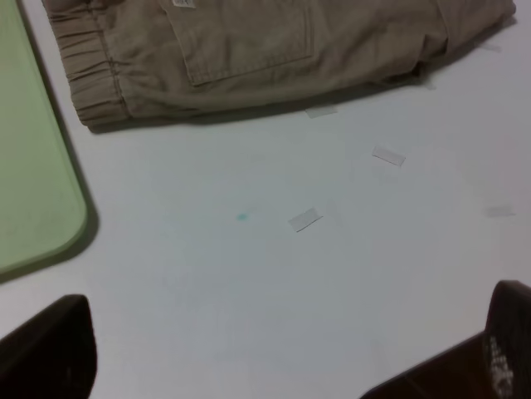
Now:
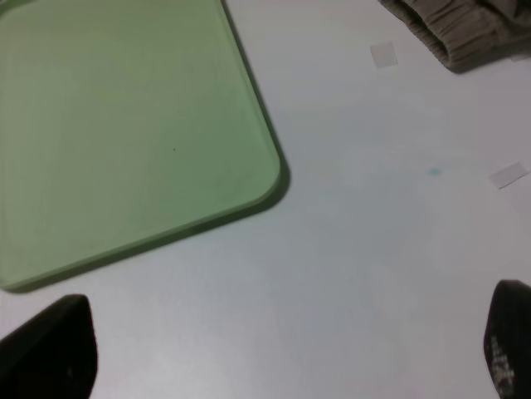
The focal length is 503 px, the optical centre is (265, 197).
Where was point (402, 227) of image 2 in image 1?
[211, 271]
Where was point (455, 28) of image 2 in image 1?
[259, 84]
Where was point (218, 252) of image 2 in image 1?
[11, 308]
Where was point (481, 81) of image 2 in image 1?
[283, 134]
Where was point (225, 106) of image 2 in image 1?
[27, 147]
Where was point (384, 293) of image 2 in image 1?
[191, 338]
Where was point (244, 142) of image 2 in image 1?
[48, 185]
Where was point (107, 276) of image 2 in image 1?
out of view
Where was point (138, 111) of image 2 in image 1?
out of view
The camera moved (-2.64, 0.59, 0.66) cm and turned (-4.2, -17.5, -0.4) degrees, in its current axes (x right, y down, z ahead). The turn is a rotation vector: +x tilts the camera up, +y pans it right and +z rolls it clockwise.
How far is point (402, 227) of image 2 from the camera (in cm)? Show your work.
In image 1: (211, 271)
Lens distortion: small
Corrected for the turn = (211, 271) rotated by (4.2, 17.5, 0.4) degrees = (366, 234)
Parallax in x = 366 - 402 = -36 px
Pixels from centre = 366 - 265 = 101 px
Depth = (focal length * move right - pixels from centre * move ahead) / parallax = (503 * (-2.64) - 101 * 0.66) / (-36) = (-1327.92 - 66.66) / (-36) = -1394.58 / (-36) = 38.7 cm
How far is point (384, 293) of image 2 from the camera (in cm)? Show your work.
In image 1: (191, 338)
Lens distortion: small
Corrected for the turn = (191, 338) rotated by (4.2, 17.5, 0.4) degrees = (345, 299)
Parallax in x = 345 - 384 = -39 px
Pixels from centre = 345 - 265 = 80 px
Depth = (focal length * move right - pixels from centre * move ahead) / parallax = (503 * (-2.64) - 80 * 0.66) / (-39) = (-1327.92 - 52.8) / (-39) = -1380.72 / (-39) = 35.4 cm
